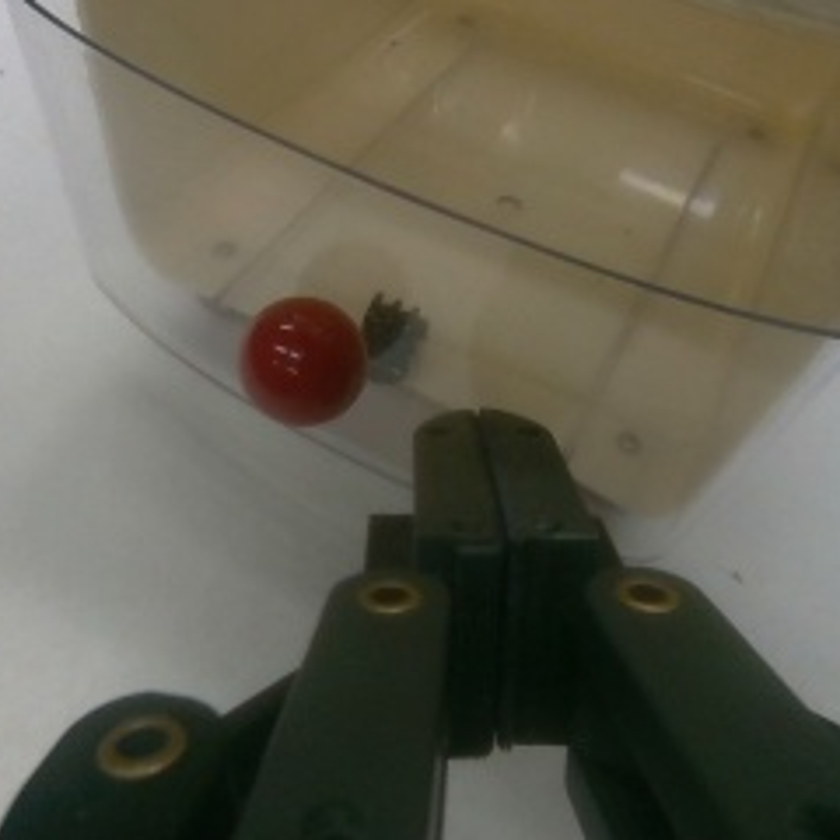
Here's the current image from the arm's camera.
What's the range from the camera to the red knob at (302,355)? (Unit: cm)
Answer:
About 8.3 centimeters.
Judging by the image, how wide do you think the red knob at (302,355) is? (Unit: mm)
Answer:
About 14 millimeters.
